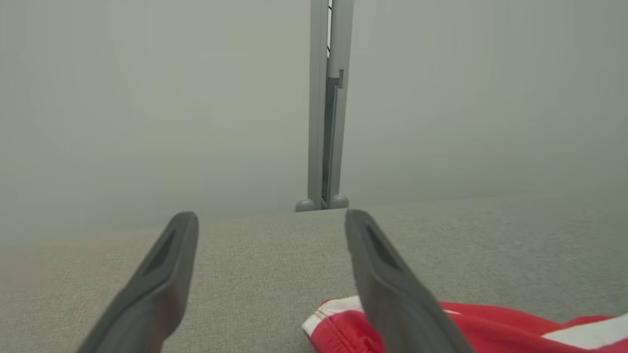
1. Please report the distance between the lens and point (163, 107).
663mm or so.
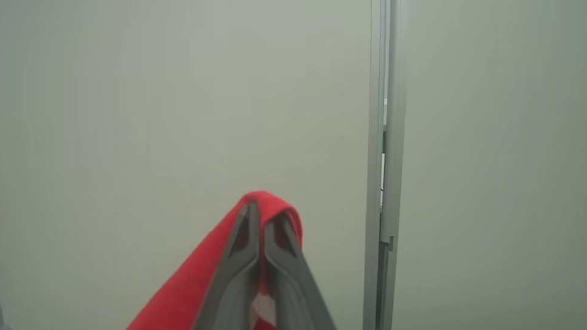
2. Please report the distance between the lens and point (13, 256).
687mm or so.
